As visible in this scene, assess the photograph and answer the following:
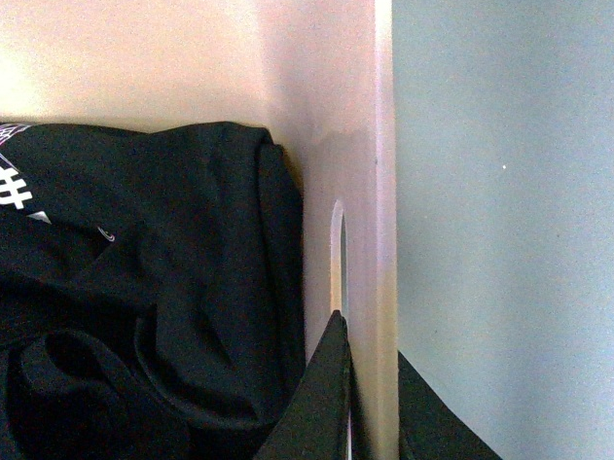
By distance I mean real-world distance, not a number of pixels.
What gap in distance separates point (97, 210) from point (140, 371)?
0.288 ft

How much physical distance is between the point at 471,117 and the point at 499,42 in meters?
0.071

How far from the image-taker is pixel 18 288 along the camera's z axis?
20.6 cm

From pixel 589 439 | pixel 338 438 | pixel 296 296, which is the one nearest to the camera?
pixel 338 438

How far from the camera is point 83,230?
0.697 feet

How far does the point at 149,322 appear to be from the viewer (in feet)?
0.642

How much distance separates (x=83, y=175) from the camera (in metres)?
0.201

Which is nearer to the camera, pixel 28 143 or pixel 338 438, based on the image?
pixel 338 438

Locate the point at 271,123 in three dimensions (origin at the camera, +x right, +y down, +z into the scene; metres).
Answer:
(-0.018, -0.055, 0.201)

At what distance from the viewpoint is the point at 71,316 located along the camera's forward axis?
210mm

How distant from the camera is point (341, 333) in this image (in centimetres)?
8.5

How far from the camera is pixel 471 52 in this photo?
337 mm

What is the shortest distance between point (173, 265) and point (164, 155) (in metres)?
0.057

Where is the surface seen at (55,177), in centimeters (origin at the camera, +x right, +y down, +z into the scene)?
(-13.3, -2.8, 20.4)

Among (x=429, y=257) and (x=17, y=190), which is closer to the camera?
(x=17, y=190)

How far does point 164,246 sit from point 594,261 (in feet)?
1.117

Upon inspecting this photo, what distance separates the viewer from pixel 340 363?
3.00 inches
